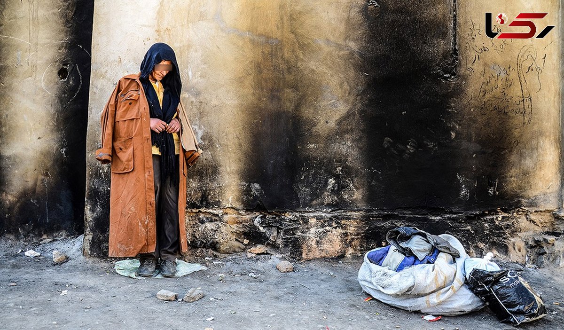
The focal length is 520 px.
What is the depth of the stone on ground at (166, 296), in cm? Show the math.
Edge pixels: (156, 293), (177, 298)
True size ~ 13.7 cm
Size in pixels = sqrt((177 - 156)**2 + (298 - 293)**2) = 22 px
Depth = focal length * true size / size in pixels = 520 * 13.7 / 22 = 323.8 cm
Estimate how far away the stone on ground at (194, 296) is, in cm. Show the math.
Edge pixels: (183, 300), (202, 290)
True size ~ 13.8 cm
Size in pixels = sqrt((202 - 183)**2 + (300 - 290)**2) = 21 px
Depth = focal length * true size / size in pixels = 520 * 13.8 / 21 = 341.7 cm
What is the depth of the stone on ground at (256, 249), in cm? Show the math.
Edge pixels: (247, 250), (267, 249)
True size ~ 16.9 cm
Size in pixels = sqrt((267 - 247)**2 + (250 - 249)**2) = 20 px
Depth = focal length * true size / size in pixels = 520 * 16.9 / 20 = 439.4 cm
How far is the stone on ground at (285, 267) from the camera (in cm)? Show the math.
Edge pixels: (276, 266), (293, 266)
True size ~ 14.0 cm
Size in pixels = 293 - 276 = 17 px
Depth = focal length * true size / size in pixels = 520 * 14.0 / 17 = 428.2 cm
